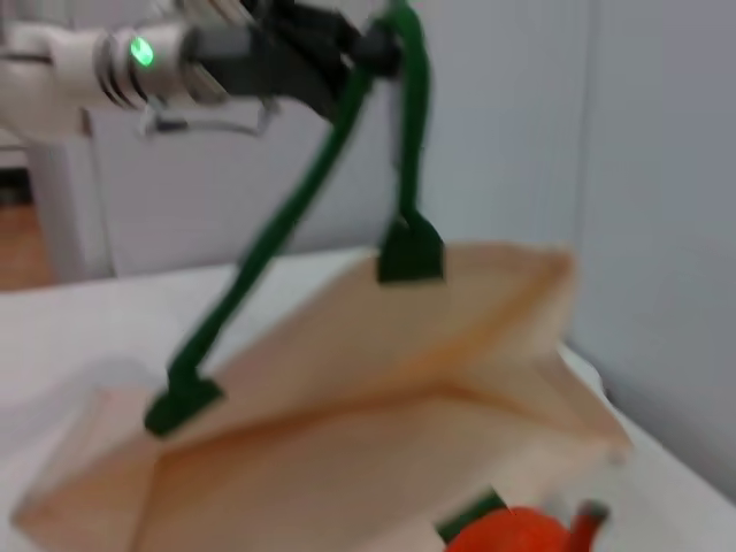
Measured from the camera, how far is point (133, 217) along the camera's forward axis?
2.839ft

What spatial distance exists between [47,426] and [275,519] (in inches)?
9.43

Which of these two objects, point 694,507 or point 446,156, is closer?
point 694,507

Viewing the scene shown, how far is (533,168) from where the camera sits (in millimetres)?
717

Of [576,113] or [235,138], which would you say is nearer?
[576,113]

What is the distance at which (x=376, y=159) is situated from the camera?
0.96m

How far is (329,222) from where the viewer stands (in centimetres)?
97.1

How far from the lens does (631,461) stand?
526 millimetres

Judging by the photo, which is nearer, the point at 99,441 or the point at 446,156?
the point at 99,441

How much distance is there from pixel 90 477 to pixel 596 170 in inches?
18.93

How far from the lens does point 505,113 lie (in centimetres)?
75.1

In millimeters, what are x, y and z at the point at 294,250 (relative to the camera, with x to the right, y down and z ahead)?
(-113, -38, 969)

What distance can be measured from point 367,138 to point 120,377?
468mm

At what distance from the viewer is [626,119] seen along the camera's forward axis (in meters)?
0.58

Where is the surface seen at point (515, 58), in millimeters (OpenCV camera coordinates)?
(144, -226, 719)

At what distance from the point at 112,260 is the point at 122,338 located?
189 mm

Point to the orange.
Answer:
(512, 535)

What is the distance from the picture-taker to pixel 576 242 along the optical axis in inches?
26.32
